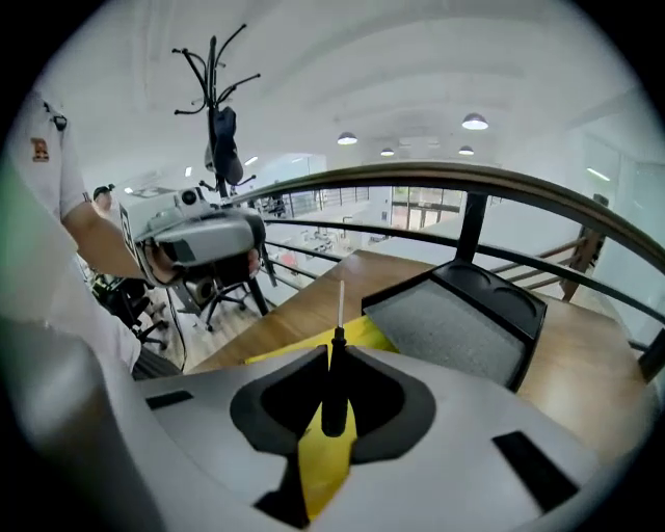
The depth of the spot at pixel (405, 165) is 0.43 m.
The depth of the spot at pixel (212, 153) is 0.43 m.
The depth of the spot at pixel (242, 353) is 0.25 m.
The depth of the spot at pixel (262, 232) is 0.10 m.
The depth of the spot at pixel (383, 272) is 0.42 m.
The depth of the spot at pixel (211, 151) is 0.42 m.
